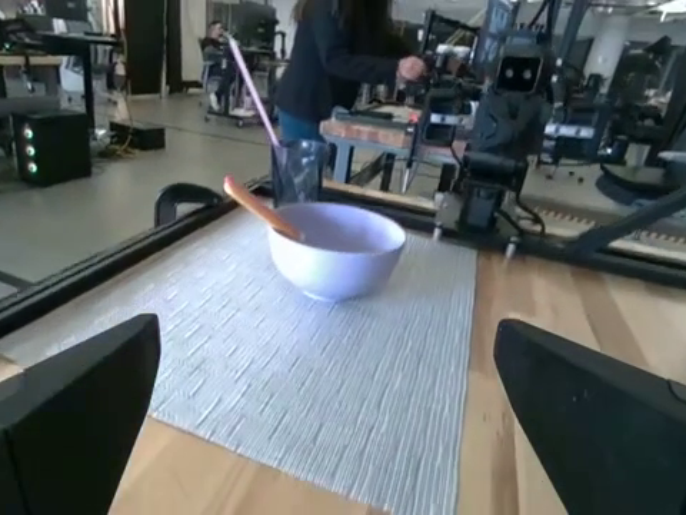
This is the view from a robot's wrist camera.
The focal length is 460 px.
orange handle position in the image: (260, 208)
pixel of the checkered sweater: not visible
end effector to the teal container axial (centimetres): not in this picture
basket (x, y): can't see any basket
